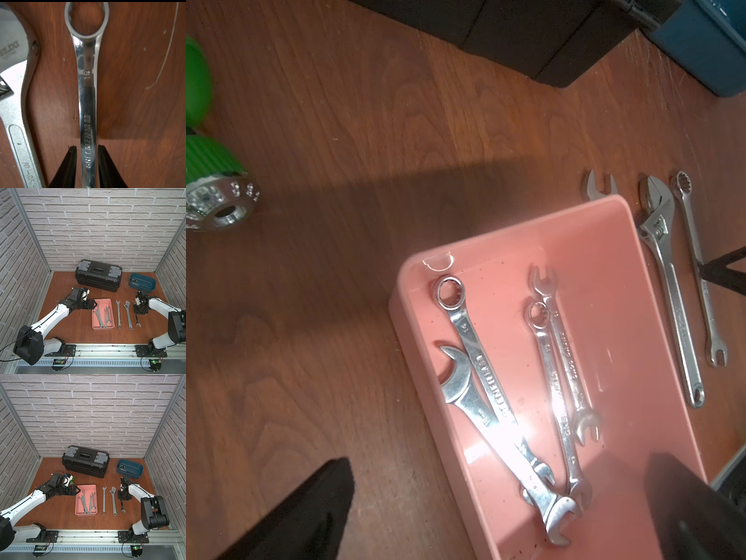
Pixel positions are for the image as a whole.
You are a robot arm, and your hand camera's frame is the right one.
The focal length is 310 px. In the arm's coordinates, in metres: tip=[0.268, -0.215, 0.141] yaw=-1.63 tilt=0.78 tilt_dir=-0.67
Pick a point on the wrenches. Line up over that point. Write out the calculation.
Wrenches: pixel (487, 380)
Going straight down, the gripper lands at: (407, 391)
Error right in the image: about 0.056 m
Error up in the image: about 0.003 m
Image right, in the arm's axes = (cos(yaw), sin(yaw)) = (cos(-1.63), sin(-1.63)) = (-0.059, -0.998)
Image up, in the arm's axes = (-sin(yaw), cos(yaw)) = (0.998, -0.059)
Move = error right * image right + error up * image up = 0.056 * (-0.059, -0.998) + 0.003 * (0.998, -0.059) = (0.000, -0.056) m
New position = tip + move = (0.268, -0.215) + (0.000, -0.056) = (0.268, -0.271) m
Distance to move = sqrt(0.000^2 + (-0.056)^2) = 0.056 m
Already lined up (within 0.02 m)? 0.056 >= 0.02, so no
